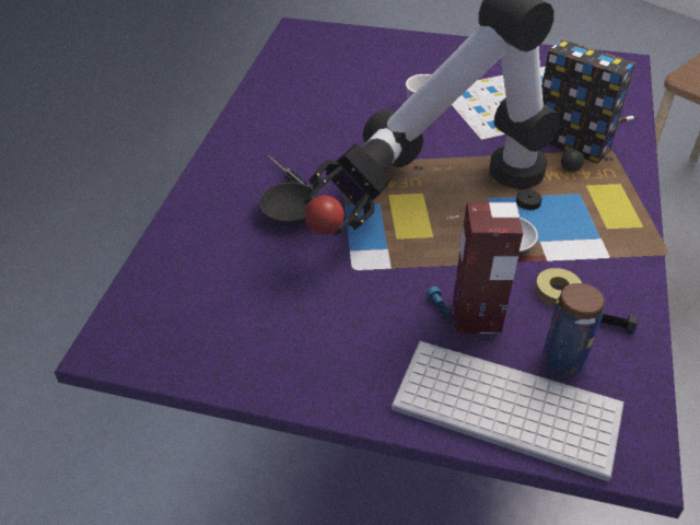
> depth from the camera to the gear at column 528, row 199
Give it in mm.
about 1438 mm
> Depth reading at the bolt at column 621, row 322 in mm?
about 1219 mm
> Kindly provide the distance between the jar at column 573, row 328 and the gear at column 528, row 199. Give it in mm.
about 406 mm
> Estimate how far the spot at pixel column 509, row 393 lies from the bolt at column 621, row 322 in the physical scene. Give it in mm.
about 237 mm
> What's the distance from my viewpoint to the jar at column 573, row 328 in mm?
about 1089 mm
